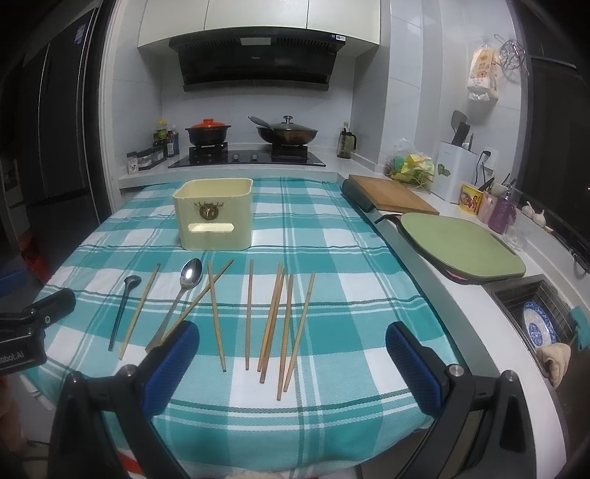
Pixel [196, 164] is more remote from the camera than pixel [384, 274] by 48.9 centimeters.
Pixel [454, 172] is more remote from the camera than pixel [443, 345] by 40.7 centimeters.
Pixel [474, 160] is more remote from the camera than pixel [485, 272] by 31.0 centimeters.
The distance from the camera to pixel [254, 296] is 36.4 centimeters.
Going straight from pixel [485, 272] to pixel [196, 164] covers 110.8 centimeters.
